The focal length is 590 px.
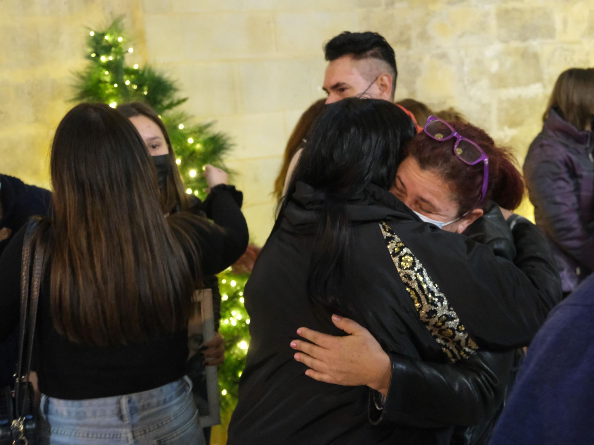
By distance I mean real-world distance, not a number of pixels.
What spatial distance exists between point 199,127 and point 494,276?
2.19 m

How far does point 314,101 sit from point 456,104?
1.19 meters

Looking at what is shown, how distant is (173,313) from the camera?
65.7 inches

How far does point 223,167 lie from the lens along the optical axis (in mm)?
3115

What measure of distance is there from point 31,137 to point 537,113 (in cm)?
389

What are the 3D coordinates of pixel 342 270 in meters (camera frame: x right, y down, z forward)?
(0.10, 0.10, 1.28)

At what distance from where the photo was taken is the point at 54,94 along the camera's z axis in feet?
13.1

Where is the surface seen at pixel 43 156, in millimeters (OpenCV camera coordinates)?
(-1704, -446, 3977)

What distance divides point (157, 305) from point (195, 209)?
750mm

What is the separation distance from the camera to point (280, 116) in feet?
13.8

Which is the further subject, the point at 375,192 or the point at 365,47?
the point at 365,47

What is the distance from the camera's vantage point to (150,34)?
12.3 feet

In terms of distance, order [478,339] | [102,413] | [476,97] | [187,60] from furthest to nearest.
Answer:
[476,97]
[187,60]
[102,413]
[478,339]

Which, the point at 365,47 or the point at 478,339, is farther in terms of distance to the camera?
the point at 365,47

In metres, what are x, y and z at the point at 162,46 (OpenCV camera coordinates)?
(-0.86, -1.13, 3.80)

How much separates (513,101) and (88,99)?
11.0ft

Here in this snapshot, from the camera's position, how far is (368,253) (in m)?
1.29

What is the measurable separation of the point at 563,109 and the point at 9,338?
2906mm

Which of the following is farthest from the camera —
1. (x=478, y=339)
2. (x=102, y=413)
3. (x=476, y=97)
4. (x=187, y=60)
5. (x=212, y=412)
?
(x=476, y=97)

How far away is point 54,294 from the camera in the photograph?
155cm

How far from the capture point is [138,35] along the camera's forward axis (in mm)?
3872

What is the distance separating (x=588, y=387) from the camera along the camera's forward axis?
0.61 metres

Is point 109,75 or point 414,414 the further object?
point 109,75
